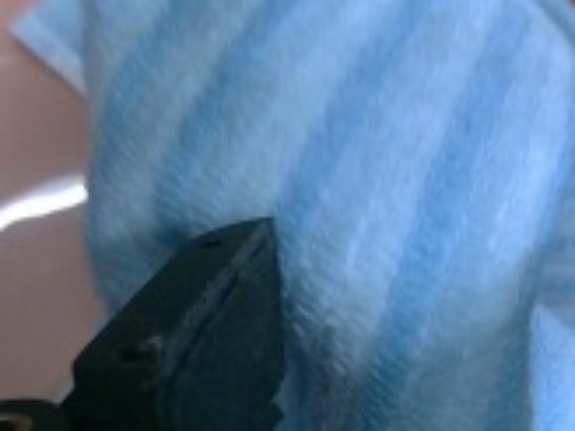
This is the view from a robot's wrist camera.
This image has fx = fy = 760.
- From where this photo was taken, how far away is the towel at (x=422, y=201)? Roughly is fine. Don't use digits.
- thirteen centimetres
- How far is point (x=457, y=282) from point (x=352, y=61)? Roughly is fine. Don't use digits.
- four centimetres
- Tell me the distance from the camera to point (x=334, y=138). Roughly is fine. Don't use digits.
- thirteen centimetres
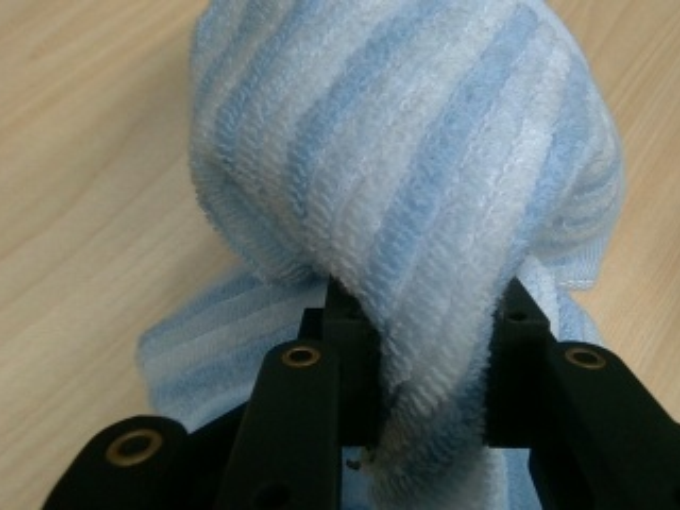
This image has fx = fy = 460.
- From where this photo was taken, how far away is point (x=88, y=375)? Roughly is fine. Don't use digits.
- seventeen centimetres
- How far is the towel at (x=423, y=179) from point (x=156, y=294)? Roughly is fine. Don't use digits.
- thirteen centimetres
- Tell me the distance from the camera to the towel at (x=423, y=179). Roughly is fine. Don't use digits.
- eight centimetres
